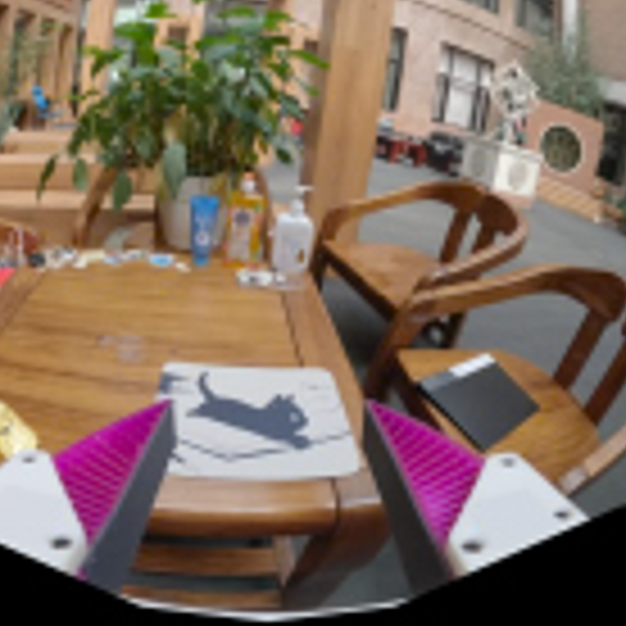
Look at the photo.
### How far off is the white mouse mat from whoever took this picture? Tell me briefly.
0.51 m, roughly.

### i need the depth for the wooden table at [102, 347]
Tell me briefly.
Around 0.57 m.

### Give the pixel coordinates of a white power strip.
I'd need a view that shows the white power strip, and this one doesn't.

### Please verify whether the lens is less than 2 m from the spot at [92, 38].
nope

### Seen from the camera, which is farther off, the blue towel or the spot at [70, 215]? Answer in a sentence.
I don't see a blue towel.

